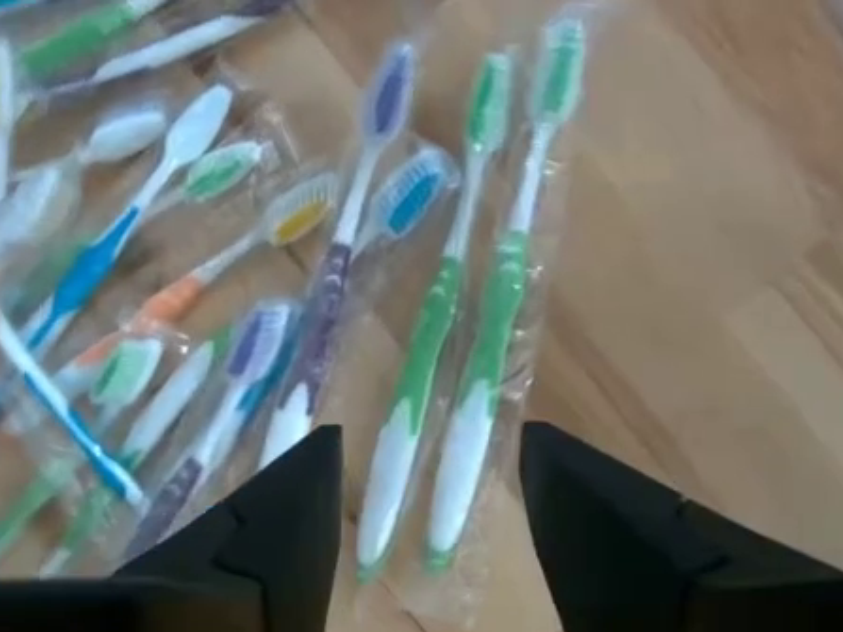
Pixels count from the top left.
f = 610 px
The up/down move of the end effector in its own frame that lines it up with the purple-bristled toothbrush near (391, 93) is 2.4 in up.
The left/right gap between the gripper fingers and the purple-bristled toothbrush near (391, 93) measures 0.3 in left.
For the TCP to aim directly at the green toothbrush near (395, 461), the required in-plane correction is 0.3 in left and 2.1 in down.
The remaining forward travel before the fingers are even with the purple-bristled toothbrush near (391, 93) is 4.2 in.
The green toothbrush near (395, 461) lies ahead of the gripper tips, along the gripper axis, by 3.1 in.
